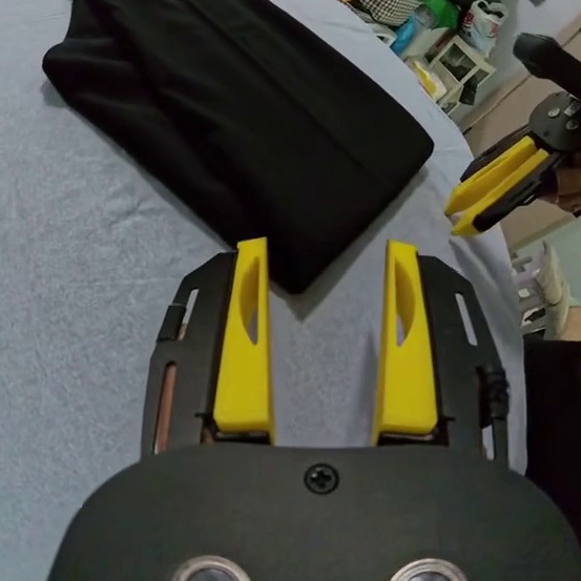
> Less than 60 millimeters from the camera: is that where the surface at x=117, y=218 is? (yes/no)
No.
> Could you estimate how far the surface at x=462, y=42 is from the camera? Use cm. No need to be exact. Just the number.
110
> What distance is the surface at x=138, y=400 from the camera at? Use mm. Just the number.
134
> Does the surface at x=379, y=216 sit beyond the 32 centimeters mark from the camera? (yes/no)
No.
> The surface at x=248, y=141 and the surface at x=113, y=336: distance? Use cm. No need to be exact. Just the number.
15
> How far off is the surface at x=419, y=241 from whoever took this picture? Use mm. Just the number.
252
